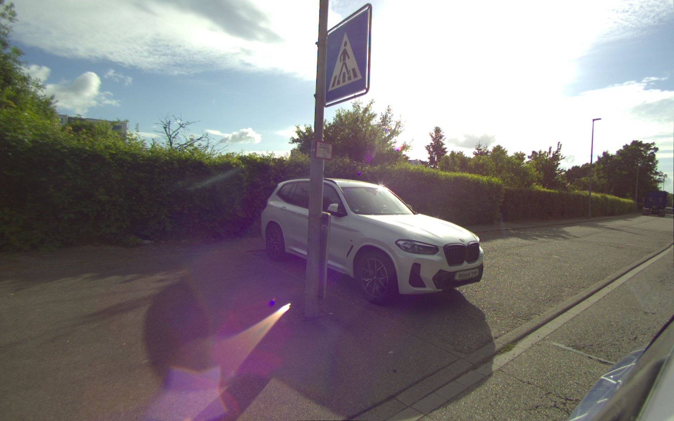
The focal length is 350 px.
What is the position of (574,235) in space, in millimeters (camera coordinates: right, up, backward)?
(10825, -1243, -15587)

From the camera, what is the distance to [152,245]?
298 inches

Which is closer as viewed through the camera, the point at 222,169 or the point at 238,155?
the point at 222,169

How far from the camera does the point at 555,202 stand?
26.0 meters

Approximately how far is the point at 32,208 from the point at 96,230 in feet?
3.76

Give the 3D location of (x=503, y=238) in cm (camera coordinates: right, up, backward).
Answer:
(635, -113, -1292)

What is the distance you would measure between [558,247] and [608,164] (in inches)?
3469

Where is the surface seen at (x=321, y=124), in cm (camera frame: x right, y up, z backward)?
(-14, 93, -407)

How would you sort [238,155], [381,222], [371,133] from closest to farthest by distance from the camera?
1. [381,222]
2. [238,155]
3. [371,133]

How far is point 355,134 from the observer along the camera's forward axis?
1429 centimetres

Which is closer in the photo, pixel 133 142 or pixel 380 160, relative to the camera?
pixel 133 142

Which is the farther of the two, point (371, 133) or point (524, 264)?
point (371, 133)

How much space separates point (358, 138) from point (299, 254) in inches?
361

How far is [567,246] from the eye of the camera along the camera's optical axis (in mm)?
11621

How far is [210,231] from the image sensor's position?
8.74 m

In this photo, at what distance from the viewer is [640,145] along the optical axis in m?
73.7

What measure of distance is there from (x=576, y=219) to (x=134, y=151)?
30.2 m

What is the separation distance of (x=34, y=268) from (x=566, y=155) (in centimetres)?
3785

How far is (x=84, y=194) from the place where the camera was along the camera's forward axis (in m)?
7.02

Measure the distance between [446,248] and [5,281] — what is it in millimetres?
5855

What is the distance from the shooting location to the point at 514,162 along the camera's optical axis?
897 inches

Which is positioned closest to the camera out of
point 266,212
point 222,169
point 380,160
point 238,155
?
point 266,212

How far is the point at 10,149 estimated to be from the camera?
6205 millimetres
